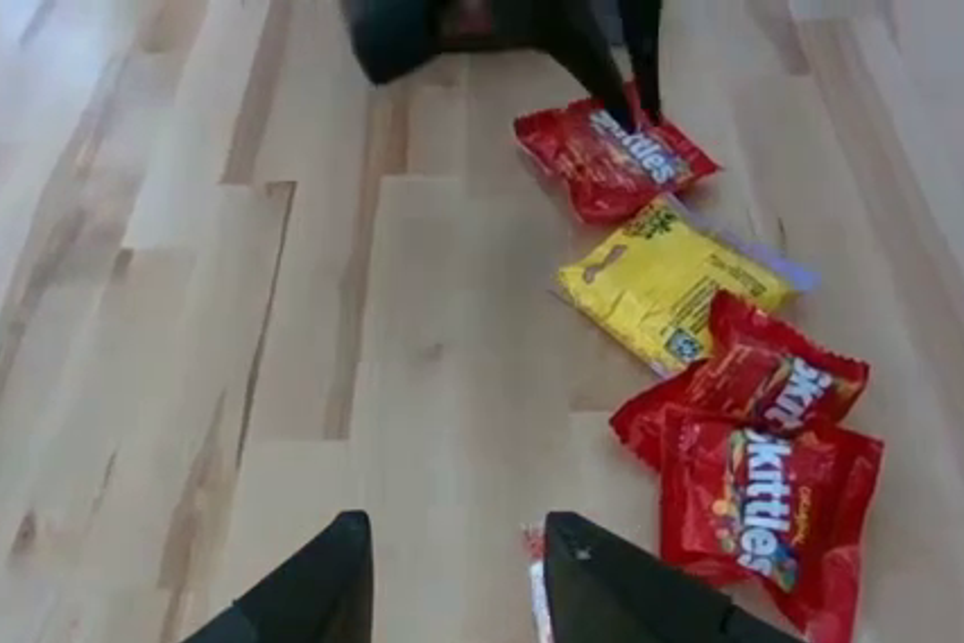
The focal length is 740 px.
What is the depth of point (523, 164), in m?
0.366
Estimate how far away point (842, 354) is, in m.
0.286
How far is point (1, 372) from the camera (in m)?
0.338
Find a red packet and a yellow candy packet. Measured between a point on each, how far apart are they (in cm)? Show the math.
Red packet: pixel (765, 494), depth ≈ 24.0 cm
Yellow candy packet: pixel (646, 281), depth ≈ 29.8 cm
Gap in the image plane ≈ 8.3 cm
Depth gap = 29.8 - 24.0 = 5.8 cm
Straight-line distance = sqrt(gap in the image plane^2 + depth gap^2) = sqrt(8.3^2 + 5.8^2) = 10.1 cm
